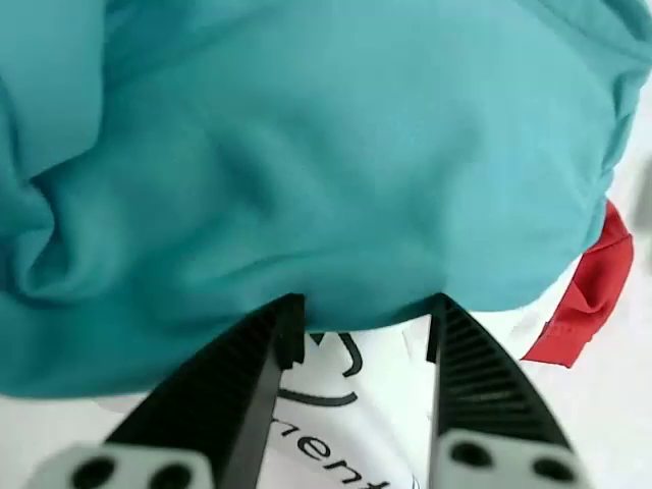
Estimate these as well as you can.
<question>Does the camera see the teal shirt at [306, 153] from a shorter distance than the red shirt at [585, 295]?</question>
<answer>Yes.</answer>
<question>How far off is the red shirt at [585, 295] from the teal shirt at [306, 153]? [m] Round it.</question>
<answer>~0.14m.</answer>
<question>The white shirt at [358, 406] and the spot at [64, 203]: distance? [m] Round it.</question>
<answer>~0.12m.</answer>
